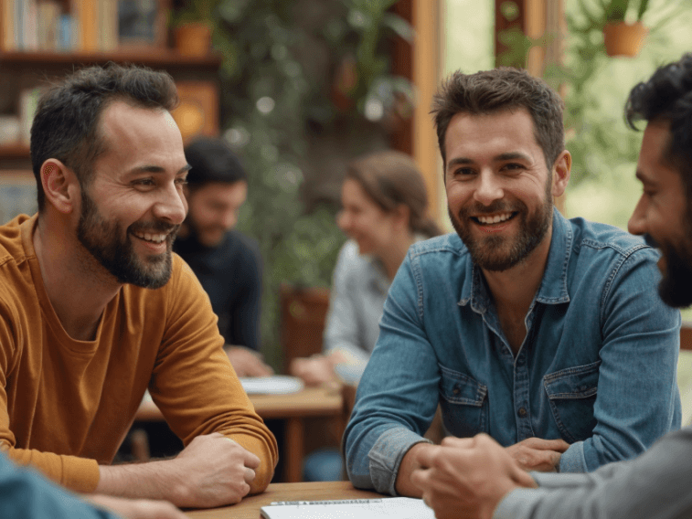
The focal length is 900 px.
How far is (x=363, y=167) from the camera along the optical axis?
3722mm

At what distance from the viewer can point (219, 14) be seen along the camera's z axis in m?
5.31

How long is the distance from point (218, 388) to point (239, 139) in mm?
3632

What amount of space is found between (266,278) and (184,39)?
1505 mm

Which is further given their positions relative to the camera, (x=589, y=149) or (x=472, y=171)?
(x=589, y=149)

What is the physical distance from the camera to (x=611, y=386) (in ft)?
5.48

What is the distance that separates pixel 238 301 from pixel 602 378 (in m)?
2.34

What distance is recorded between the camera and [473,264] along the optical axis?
6.38ft

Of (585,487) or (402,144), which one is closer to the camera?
(585,487)

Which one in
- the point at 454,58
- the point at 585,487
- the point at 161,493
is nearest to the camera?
the point at 585,487

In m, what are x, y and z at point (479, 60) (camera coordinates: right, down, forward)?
(0.58, -0.86, 3.92)

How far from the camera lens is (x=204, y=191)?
12.0 feet

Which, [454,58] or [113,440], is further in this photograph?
[454,58]

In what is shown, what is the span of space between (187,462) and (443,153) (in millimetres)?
860

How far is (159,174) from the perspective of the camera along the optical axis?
1.80m

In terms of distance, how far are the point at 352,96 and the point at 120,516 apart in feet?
14.6

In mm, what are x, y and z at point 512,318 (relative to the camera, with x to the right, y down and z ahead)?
(347, 123, 1903)

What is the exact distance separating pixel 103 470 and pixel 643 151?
1.01 meters

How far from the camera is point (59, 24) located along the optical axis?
16.8ft

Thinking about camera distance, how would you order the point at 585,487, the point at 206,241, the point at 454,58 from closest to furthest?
the point at 585,487, the point at 206,241, the point at 454,58

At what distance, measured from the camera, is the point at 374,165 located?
371cm

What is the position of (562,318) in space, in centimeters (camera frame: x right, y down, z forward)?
(43, 12, 183)

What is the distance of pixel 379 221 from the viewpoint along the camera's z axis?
3626mm
